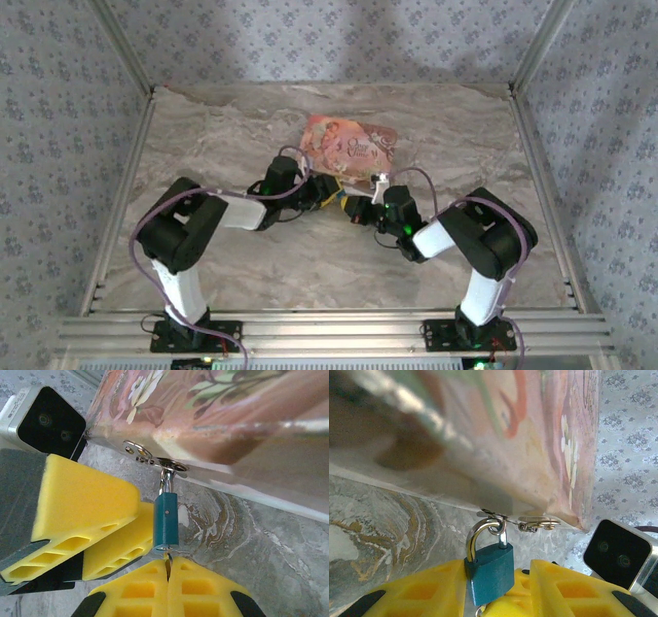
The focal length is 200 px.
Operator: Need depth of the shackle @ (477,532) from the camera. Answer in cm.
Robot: 8.9 centimeters
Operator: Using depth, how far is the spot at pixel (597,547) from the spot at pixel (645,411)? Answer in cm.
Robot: 58.5 centimeters
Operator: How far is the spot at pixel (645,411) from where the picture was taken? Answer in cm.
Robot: 55.4 centimeters
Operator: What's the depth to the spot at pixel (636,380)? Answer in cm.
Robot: 56.3 centimeters
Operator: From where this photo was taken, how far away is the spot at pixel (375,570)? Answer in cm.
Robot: 10.0 centimeters
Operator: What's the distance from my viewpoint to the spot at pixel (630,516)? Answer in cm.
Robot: 57.5 centimeters
